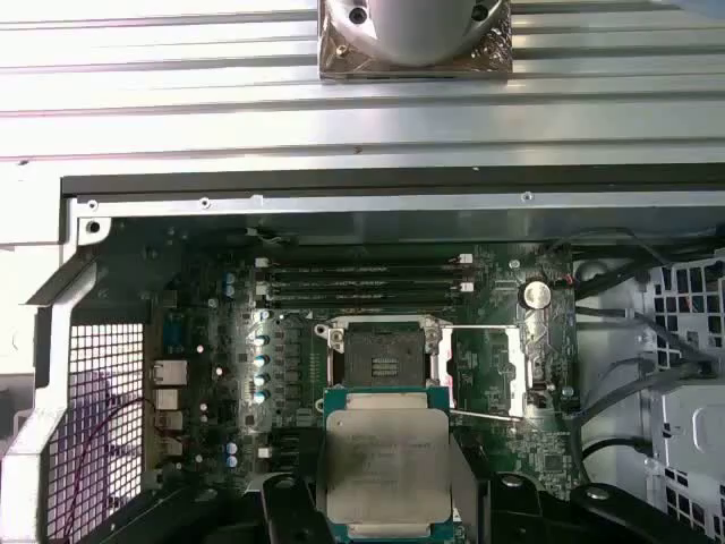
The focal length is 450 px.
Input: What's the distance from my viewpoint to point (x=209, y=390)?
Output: 33 cm.
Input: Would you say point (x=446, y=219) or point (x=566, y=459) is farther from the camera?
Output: Point (x=566, y=459).
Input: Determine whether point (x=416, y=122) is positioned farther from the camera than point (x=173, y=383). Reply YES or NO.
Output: YES.
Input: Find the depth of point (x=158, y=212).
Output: 19 cm.
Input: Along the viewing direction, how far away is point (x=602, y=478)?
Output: 34 cm.
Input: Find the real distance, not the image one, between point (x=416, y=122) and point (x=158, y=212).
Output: 24 cm.
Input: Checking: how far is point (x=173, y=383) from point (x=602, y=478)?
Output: 32 cm.
